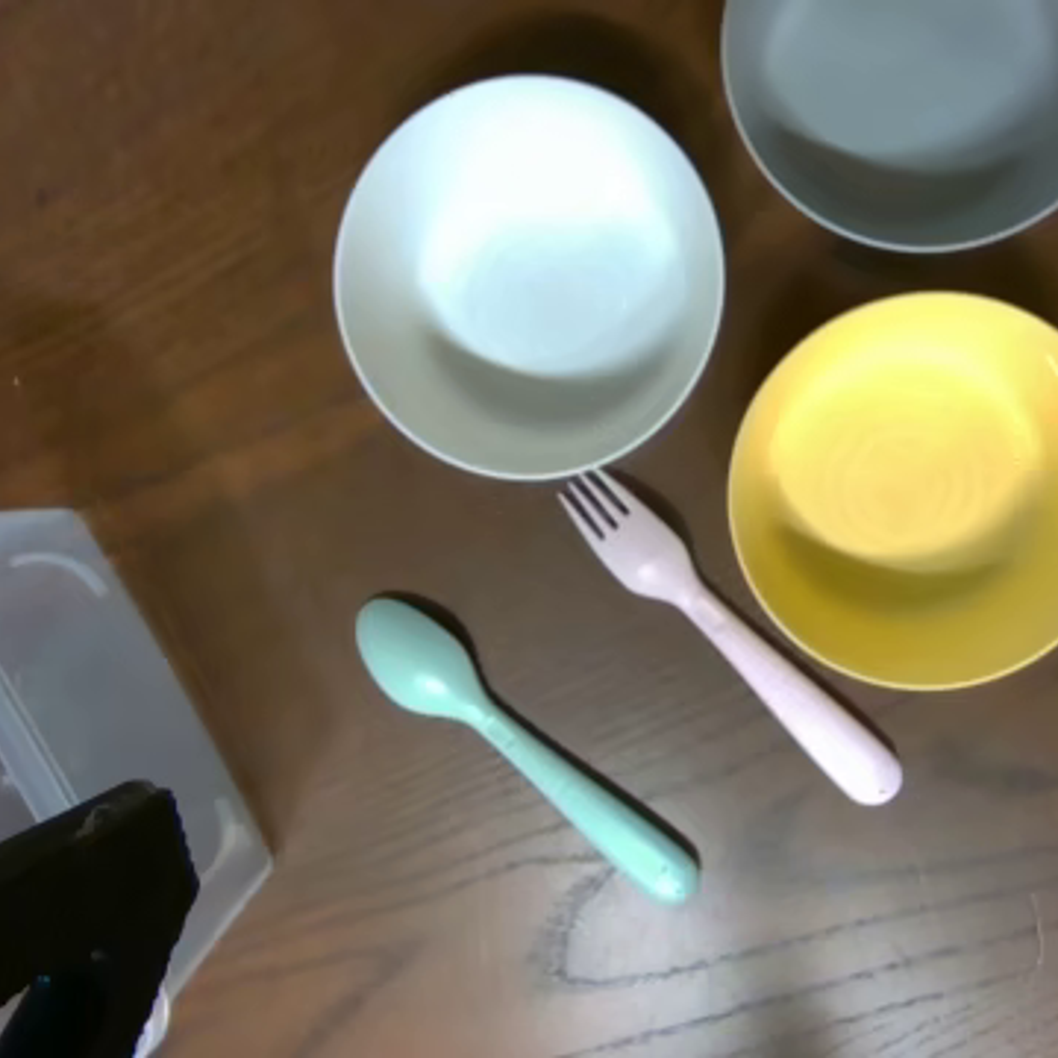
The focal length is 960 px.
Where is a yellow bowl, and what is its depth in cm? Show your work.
Pixel: (936, 445)
Opposite edges: (933, 295), (933, 689)
Span in the image = 689 − 295 = 394 px
Actual span ≈ 12.1 cm
Distance from the camera = focal length × actual span / span in the image = 960 × 12.1 / 394 = 29.5 cm
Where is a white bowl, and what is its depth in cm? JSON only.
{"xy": [530, 239], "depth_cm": 32.9}
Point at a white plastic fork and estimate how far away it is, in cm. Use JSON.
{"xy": [627, 533], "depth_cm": 33.3}
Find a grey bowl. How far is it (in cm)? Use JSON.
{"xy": [936, 113], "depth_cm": 31.0}
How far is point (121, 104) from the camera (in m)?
0.34
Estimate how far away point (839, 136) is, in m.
0.31
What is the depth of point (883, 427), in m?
0.32
